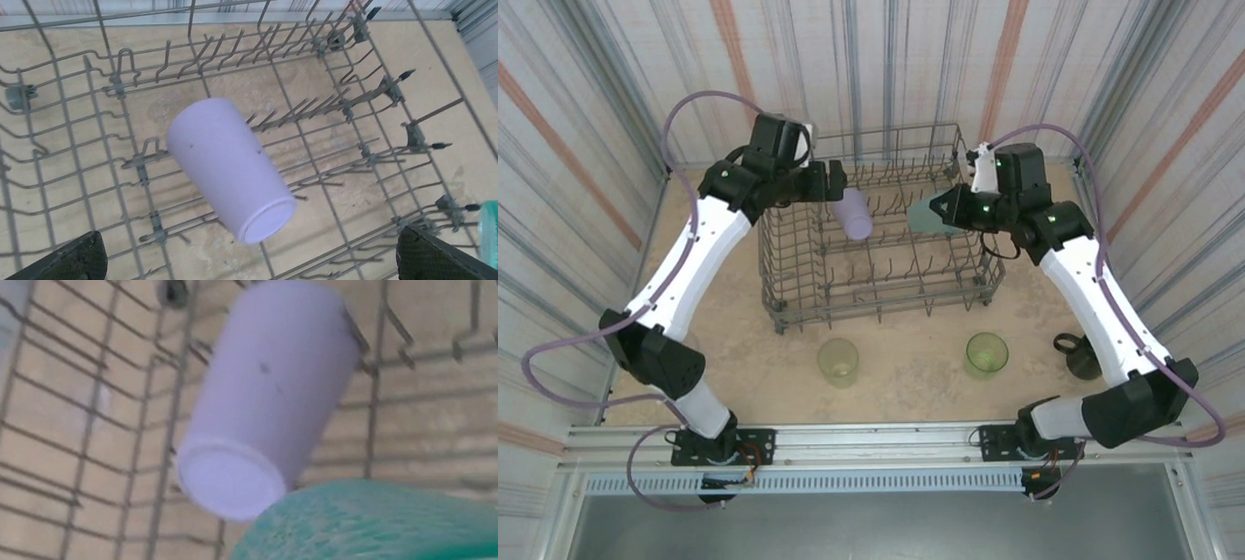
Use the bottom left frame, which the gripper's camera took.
Is the lavender cup at x=263, y=396's width bigger than 10 centimeters? Reply YES or NO.
=> NO
If I'm looking through this camera, how far away is the lavender cup at x=263, y=396 in centimetres?
=> 30.9 centimeters
Longest visible extent of the lavender cup at x=263, y=396 in centimetres?
=> 14.6 centimeters
